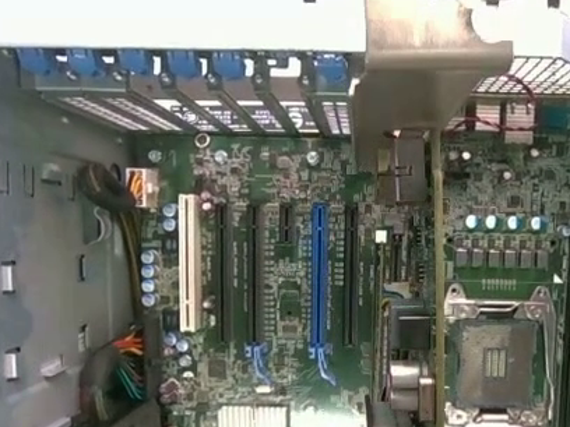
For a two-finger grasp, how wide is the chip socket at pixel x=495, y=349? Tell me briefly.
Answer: For the chip socket at pixel x=495, y=349, the width is 48 mm.
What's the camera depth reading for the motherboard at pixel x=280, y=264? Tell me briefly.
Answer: The z-distance from the camera to the motherboard at pixel x=280, y=264 is 353 mm.
